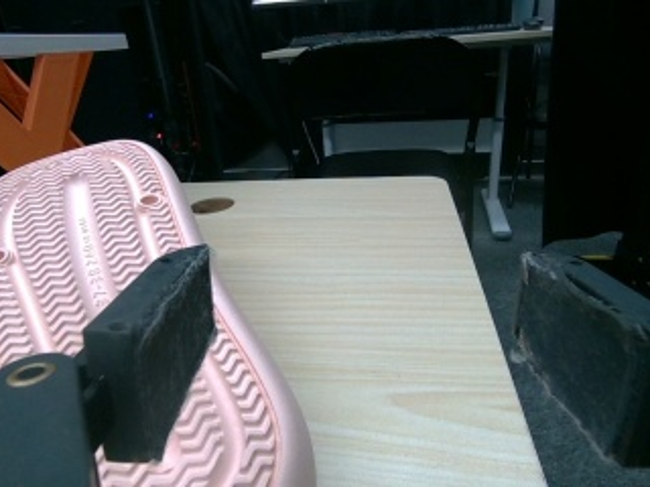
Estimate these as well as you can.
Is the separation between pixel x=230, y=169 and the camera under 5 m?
Yep
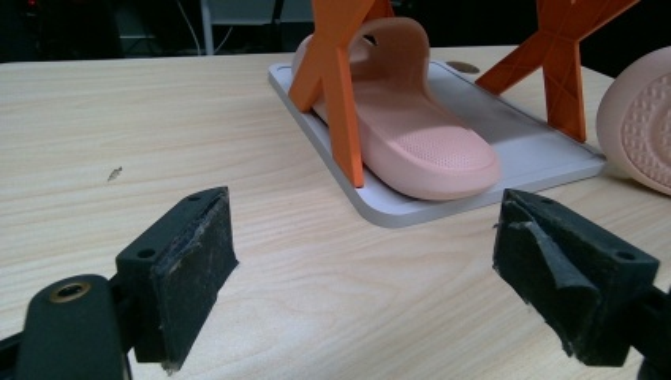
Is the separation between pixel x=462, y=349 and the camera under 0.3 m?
Yep
